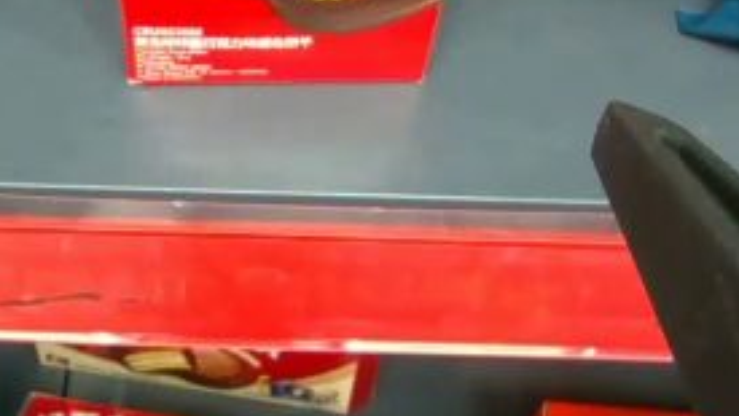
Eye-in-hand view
As the crow flies, the surface at (614,264) to the surface at (425,30) is 9 cm.
Looking through the camera, the surface at (614,264) is about 26 cm away.
Out of the surface at (584,108) and the surface at (192,296), the one further from the camera is the surface at (584,108).
The distance from the camera to the surface at (256,148) comes out to 26 cm.
The surface at (14,12) sits 29 cm from the camera.
Along the camera's viewing axis, the surface at (425,30) is 27 cm out.
The estimated depth of the surface at (68,175) from the camera is 25 cm.
